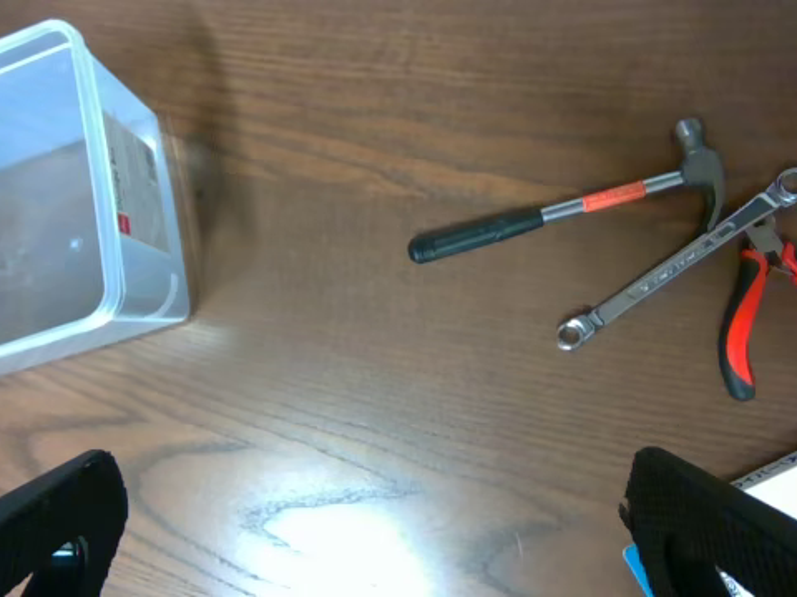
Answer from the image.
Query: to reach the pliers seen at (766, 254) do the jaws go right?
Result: yes
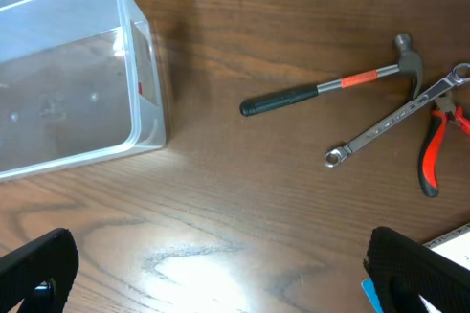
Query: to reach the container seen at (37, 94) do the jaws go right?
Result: no
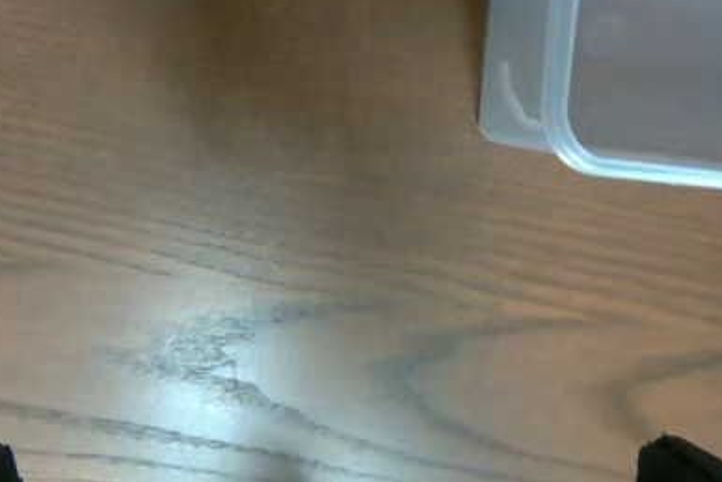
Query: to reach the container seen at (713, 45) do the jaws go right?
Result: yes
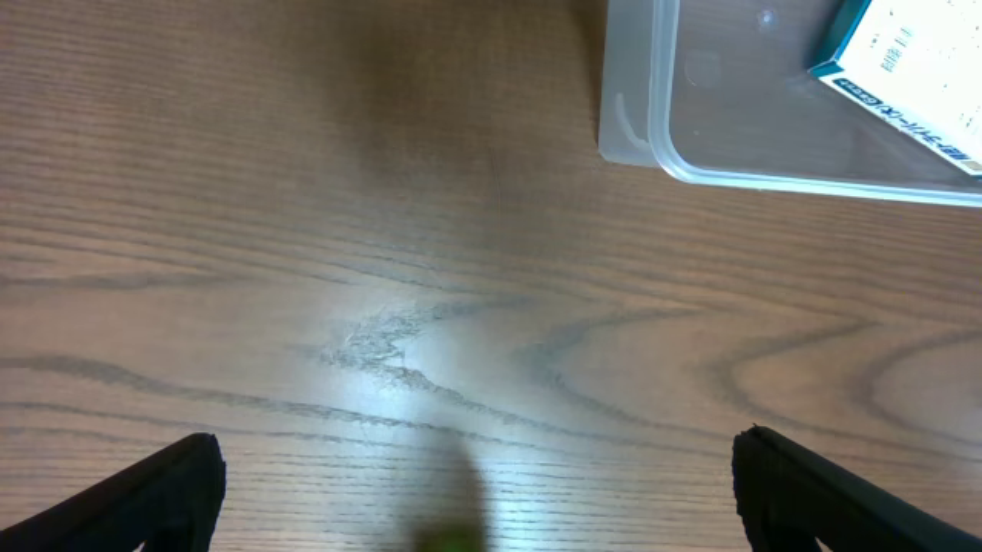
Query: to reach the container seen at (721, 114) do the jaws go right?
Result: yes
